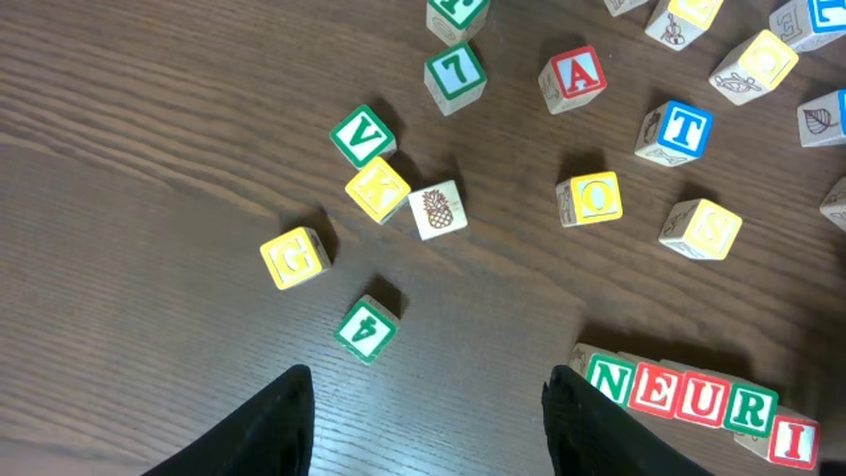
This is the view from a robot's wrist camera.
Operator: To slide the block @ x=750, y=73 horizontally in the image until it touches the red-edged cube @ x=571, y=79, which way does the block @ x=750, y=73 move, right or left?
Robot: left
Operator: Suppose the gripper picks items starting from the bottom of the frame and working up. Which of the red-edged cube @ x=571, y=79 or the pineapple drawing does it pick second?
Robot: the red-edged cube
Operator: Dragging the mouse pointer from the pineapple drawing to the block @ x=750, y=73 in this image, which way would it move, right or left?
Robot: right
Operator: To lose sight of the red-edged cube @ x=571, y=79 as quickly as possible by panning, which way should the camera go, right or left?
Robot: left
